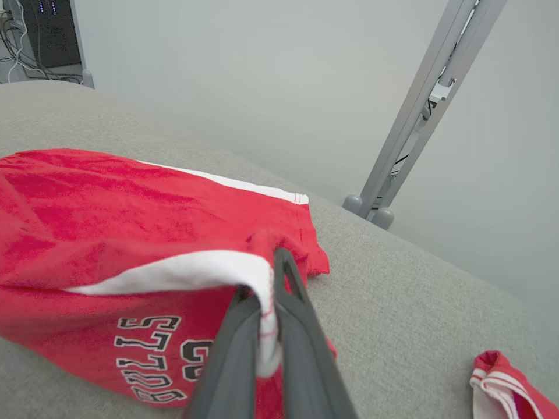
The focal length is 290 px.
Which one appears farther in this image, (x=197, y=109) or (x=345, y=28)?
(x=197, y=109)

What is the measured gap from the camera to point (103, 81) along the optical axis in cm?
90.9

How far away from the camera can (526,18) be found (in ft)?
1.230

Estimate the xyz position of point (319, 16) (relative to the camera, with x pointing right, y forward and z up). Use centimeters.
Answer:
(7.1, 50.2, 34.0)

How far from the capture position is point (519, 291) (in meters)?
0.539

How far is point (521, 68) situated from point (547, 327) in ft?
1.123

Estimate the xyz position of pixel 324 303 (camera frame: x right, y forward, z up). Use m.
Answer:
(0.037, 0.239, -0.078)

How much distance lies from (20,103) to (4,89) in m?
0.080

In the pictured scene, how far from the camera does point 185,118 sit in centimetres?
79.0

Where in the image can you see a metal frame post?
[417, 110]

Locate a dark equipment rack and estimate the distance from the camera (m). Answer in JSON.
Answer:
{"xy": [50, 29], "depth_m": 1.164}

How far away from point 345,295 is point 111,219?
0.213 metres

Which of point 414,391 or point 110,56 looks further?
point 110,56

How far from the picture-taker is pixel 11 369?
0.507ft

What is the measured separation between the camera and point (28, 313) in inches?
4.13

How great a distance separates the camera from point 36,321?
10.6 cm

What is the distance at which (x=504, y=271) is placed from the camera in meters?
0.539

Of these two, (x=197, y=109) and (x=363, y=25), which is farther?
(x=197, y=109)

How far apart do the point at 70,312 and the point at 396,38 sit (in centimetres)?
54.8
